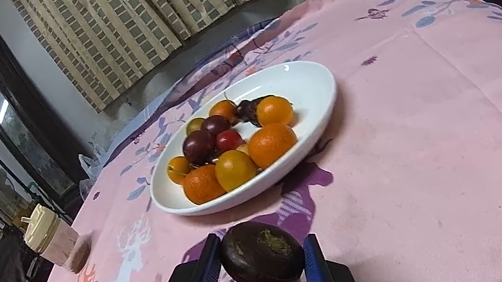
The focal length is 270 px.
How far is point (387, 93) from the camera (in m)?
0.24
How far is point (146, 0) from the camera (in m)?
0.82
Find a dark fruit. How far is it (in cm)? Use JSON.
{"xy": [262, 262], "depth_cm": 10.7}
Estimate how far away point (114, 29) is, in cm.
97.4
